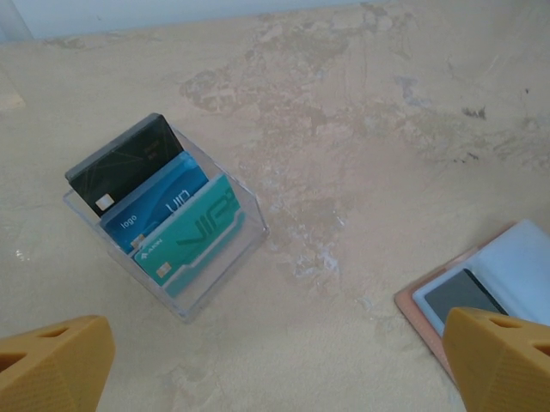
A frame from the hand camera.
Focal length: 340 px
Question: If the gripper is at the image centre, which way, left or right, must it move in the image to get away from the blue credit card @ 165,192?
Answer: right

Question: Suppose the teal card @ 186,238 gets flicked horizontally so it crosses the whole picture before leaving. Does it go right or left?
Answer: right

